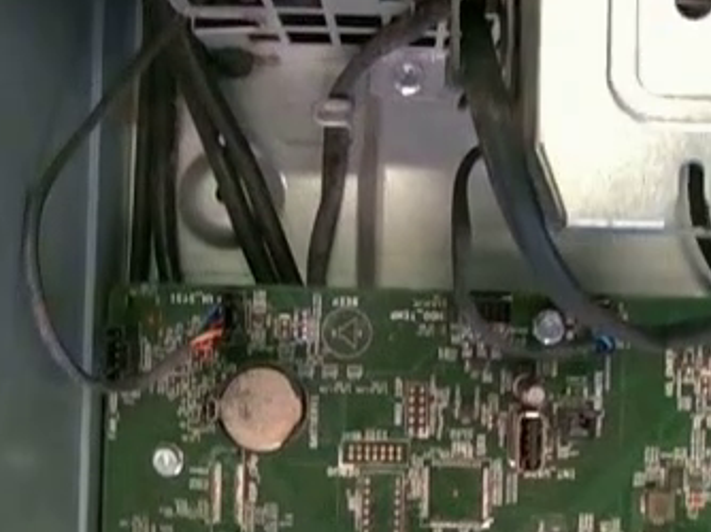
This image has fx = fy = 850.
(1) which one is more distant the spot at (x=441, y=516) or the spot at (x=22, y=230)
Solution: The spot at (x=441, y=516) is the farther one.
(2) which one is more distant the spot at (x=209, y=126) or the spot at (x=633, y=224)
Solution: The spot at (x=209, y=126) is the farther one.
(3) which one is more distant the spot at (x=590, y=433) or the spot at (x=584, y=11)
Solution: The spot at (x=590, y=433) is the farther one.
